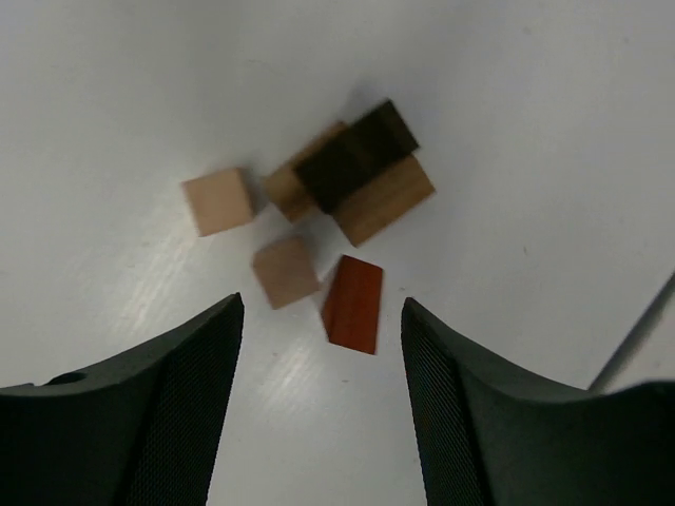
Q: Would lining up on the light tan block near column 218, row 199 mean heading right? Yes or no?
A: No
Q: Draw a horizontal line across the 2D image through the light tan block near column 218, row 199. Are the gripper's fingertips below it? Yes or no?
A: Yes
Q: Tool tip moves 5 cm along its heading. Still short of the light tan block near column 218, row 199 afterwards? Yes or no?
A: Yes
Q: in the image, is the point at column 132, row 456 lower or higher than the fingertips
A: Lower
